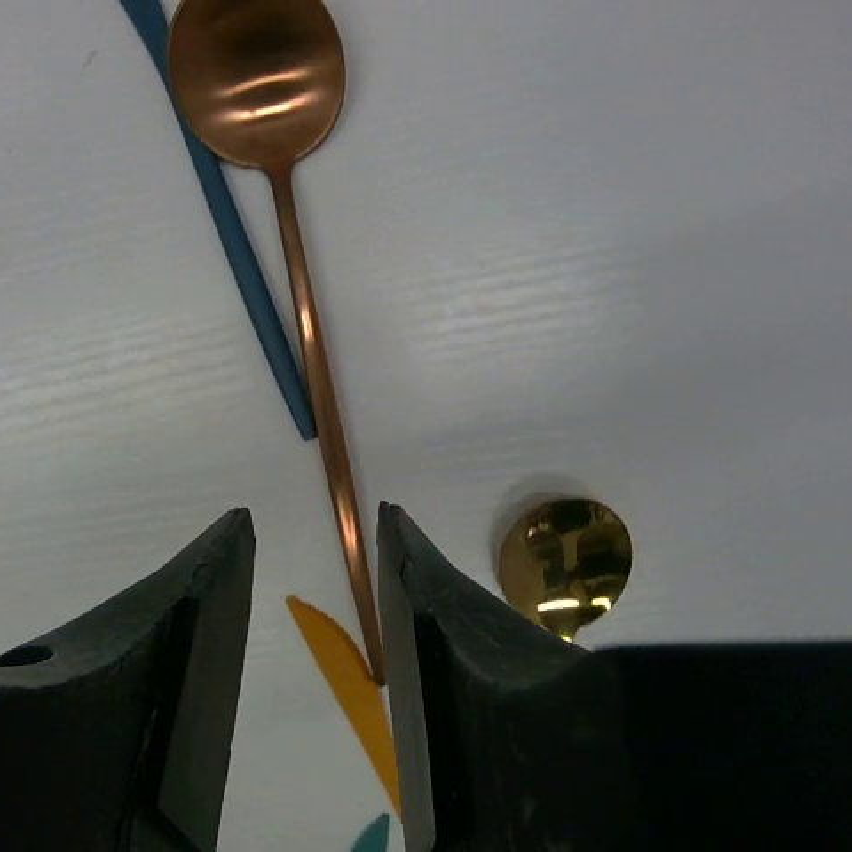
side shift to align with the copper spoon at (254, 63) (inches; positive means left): 0.6
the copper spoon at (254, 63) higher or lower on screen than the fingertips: higher
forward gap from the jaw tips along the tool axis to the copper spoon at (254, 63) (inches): 4.4
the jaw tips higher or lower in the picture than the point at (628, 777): higher
